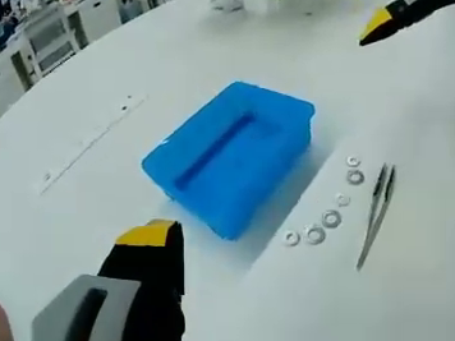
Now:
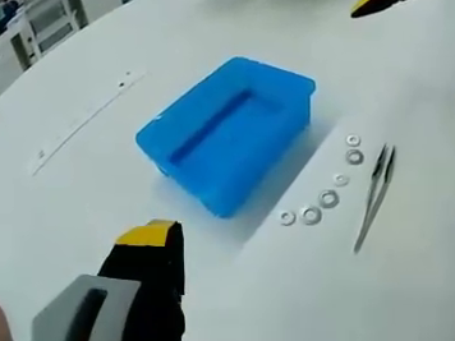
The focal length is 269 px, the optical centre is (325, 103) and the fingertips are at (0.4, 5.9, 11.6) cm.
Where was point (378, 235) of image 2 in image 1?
[380, 252]
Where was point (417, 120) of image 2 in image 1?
[417, 139]
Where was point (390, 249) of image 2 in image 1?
[393, 266]
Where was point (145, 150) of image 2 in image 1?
[150, 174]
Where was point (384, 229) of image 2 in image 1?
[386, 246]
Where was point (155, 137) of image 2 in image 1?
[160, 162]
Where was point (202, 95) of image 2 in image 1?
[205, 119]
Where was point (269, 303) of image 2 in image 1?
[275, 320]
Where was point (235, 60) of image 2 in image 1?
[236, 85]
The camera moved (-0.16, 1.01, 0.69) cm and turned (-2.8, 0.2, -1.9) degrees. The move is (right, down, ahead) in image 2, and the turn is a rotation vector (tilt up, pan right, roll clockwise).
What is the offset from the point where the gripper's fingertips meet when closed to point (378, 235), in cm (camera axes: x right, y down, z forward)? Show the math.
Match in image 1: (380, 252)
Lens distortion: too large to triangulate
Depth by eye ≈ 20.8 cm
Right of the camera ≈ 4.5 cm
Down from the camera ≈ 11.3 cm
Offset = (right, down, depth) − fingertips = (4.5, 11.3, 20.8) − (0.4, 5.9, 11.6) = (4.1, 5.4, 9.2) cm
If I closed now, would that point be between the fingertips? no
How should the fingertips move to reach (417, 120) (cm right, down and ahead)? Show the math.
Match in image 1: (417, 139)
Lens distortion: small
With the camera's turn undone = (417, 139) rotated by (2.8, -0.2, 1.9) degrees = (414, 129)
Disparity in y = 129 − 120 = 9 px, too small to triangulate
Depth by eye ≈ 31.5 cm
Right of the camera ≈ 11.2 cm
Down from the camera ≈ 2.1 cm
Offset = (right, down, depth) − fingertips = (11.2, 2.1, 31.5) − (0.4, 5.9, 11.6) = (10.8, -3.8, 19.9) cm
If I closed now, would that point be between the fingertips? no
